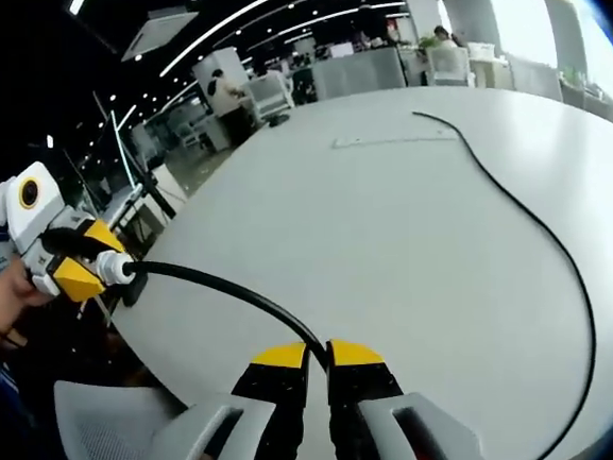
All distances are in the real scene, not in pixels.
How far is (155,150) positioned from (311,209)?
17.359 feet

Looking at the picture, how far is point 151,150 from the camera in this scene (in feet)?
12.885

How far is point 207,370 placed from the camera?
8.59 inches

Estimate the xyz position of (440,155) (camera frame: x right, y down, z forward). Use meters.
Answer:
(0.251, -0.141, 0.353)

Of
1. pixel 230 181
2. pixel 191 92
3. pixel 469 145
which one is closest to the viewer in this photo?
pixel 469 145

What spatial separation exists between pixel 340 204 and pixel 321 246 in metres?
0.088

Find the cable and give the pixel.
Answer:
[226,289]

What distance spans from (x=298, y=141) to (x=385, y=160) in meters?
0.325

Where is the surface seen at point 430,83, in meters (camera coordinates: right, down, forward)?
(1.456, -1.744, 1.938)

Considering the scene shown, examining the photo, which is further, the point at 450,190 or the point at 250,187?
the point at 250,187

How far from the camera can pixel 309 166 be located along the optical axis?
1.606 feet

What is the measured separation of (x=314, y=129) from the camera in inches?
26.65

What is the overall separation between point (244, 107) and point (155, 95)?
3.187m

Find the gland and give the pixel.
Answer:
(120,270)

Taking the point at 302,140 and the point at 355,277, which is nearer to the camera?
the point at 355,277

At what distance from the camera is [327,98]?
985 millimetres

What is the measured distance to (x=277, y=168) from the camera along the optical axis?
54.5cm

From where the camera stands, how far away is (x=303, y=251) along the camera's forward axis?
309 mm

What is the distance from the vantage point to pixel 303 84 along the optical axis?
2350mm
